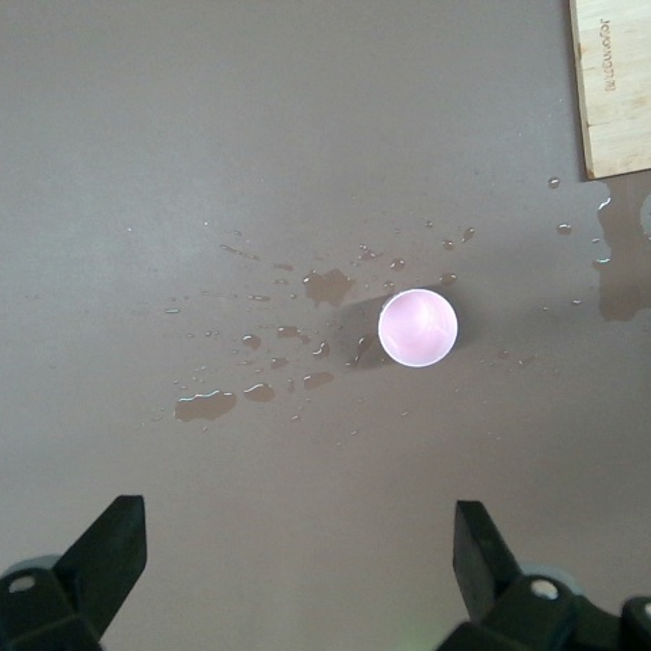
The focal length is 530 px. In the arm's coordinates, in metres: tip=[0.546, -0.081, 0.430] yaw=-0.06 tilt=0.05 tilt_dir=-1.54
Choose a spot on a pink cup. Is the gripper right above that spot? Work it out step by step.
Pink cup: pixel (418, 326)
Spot straight below the gripper: (323, 334)
Offset right in the picture ~ 0.103 m
Offset up in the picture ~ 0.011 m
Picture right, in the arm's axes = (cos(yaw), sin(yaw)) = (cos(-0.06), sin(-0.06)) = (0.998, -0.060)
Picture up, in the arm's axes = (-sin(yaw), cos(yaw)) = (0.060, 0.998)
Move = offset right * picture right + offset up * picture up = 0.103 * (0.998, -0.060) + 0.011 * (0.060, 0.998) = (0.103, 0.005) m
New position = tip + move = (0.546, -0.081) + (0.103, 0.005) = (0.649, -0.076) m
Distance to move = sqrt(0.103**2 + 0.005**2) = 0.103 m
Lined up (within 0.02 m)? 0.103 >= 0.02, so no
